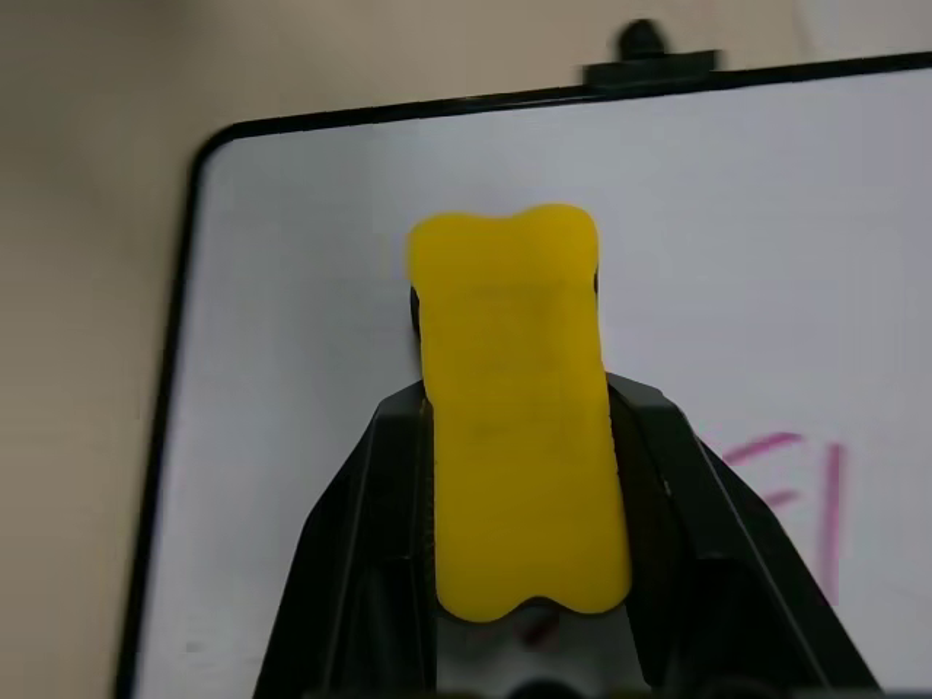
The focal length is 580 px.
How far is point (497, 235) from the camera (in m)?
0.10
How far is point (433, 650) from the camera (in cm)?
6.9
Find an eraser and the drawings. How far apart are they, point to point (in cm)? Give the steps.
Eraser: at (510, 366), depth ~ 9.0 cm
Drawings: at (835, 503), depth ~ 9.7 cm
Offset in the image plane ~ 6.1 cm
Depth offset = 9.7 - 9.0 = 0.7 cm
Straight-line distance = sqrt(offset in the image plane**2 + depth offset**2) = sqrt(6.1**2 + 0.7**2) = 6.1 cm
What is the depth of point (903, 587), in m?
0.09
